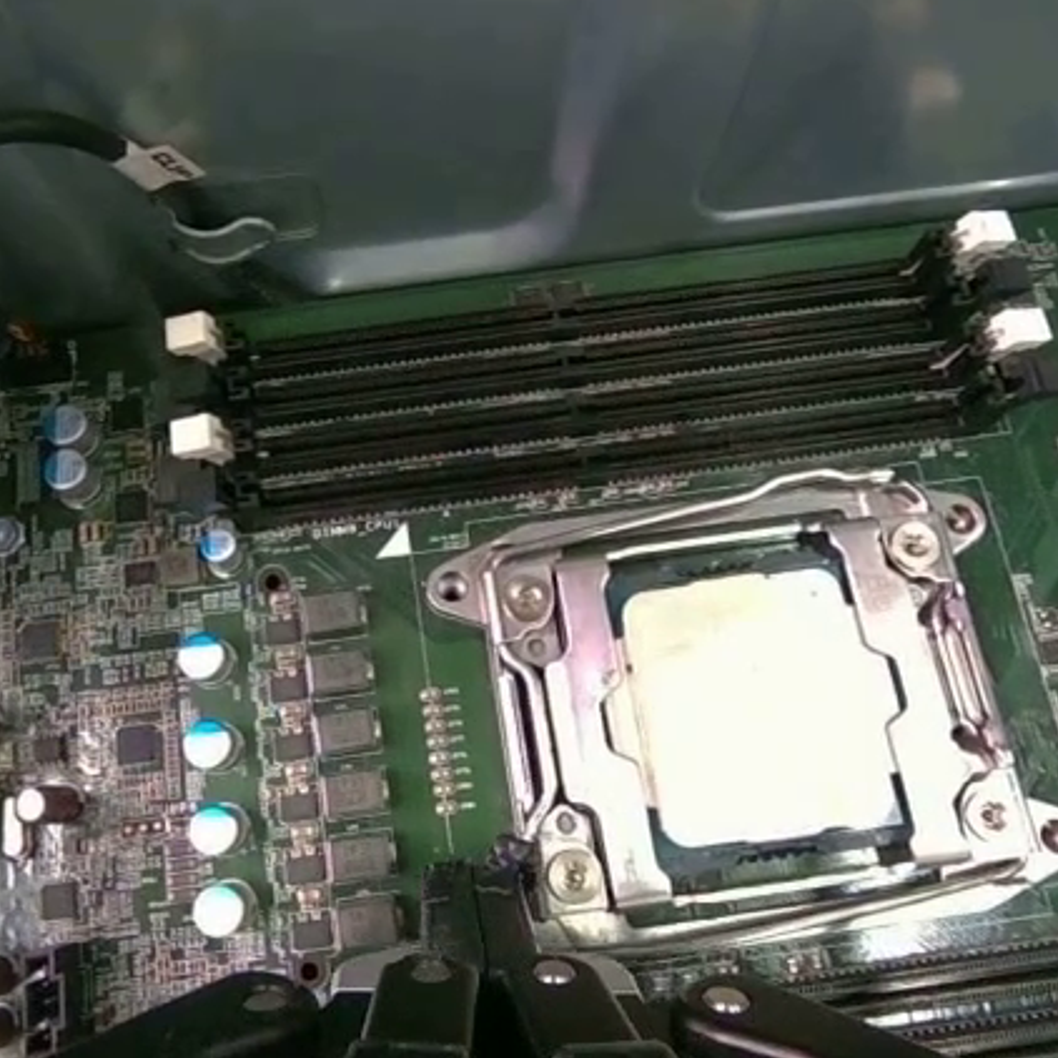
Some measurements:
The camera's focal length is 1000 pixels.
narrower than 0.11 meters, the cpu near <763, 708>?
Yes.
What depth does the camera see the cpu near <763, 708> at? Use meters. Tell me briefly.
The range from the camera to the cpu near <763, 708> is 0.167 meters.
